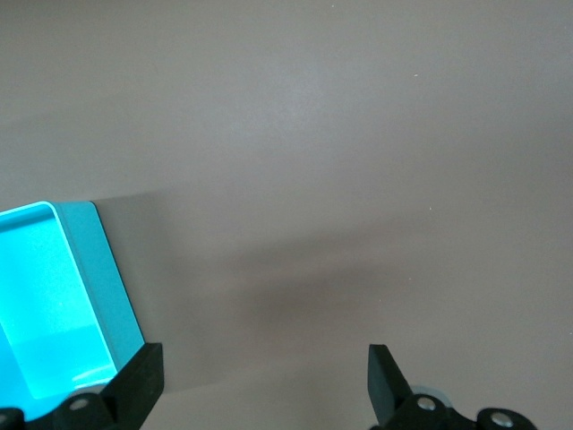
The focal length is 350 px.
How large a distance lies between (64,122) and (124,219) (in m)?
0.17

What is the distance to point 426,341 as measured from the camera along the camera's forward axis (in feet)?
1.86

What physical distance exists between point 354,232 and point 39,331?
1.794 ft

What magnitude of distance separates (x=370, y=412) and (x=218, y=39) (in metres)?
0.64

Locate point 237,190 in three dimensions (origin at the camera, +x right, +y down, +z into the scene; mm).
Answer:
(-78, -43, 527)

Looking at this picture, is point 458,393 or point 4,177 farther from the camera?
point 458,393

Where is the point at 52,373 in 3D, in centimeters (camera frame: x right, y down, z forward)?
(-40.7, 26.5, 59.1)

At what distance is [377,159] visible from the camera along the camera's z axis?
51.4 cm

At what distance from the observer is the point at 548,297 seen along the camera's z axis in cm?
54.9

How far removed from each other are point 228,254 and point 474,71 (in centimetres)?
45.0

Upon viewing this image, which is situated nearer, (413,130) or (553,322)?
(413,130)

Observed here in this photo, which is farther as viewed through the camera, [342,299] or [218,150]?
[342,299]

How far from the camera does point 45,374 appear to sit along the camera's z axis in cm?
59.2

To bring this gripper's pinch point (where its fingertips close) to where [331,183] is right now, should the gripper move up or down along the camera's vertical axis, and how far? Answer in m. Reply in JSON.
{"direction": "up", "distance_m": 0.116}

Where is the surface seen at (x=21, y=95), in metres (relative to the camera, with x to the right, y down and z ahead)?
(-0.394, -0.182, 0.507)

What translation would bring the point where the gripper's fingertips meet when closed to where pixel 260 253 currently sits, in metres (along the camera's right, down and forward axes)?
(-0.035, -0.009, 0.380)

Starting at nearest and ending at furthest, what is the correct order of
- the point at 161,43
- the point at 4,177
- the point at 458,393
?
the point at 161,43 < the point at 4,177 < the point at 458,393

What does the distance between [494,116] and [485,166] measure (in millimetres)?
71

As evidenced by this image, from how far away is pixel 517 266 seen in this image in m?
0.54

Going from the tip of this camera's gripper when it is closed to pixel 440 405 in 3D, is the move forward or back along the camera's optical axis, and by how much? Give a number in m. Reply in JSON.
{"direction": "back", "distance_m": 0.060}

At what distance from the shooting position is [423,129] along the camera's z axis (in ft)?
1.65

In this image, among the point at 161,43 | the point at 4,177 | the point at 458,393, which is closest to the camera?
the point at 161,43

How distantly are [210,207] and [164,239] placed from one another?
0.301ft

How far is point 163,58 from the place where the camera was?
0.49m

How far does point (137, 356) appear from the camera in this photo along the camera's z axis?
134 millimetres

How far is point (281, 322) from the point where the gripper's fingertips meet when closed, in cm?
41.6

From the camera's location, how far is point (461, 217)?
52.8 cm
